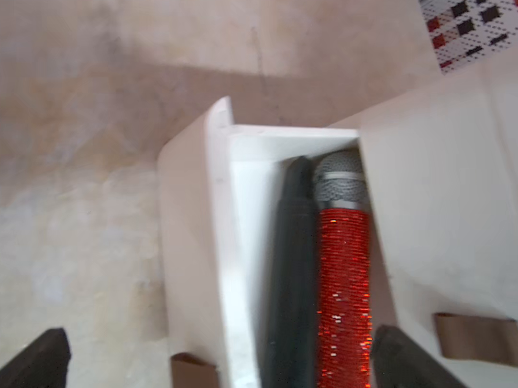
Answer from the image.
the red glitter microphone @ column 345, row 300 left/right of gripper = Right
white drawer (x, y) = column 228, row 256
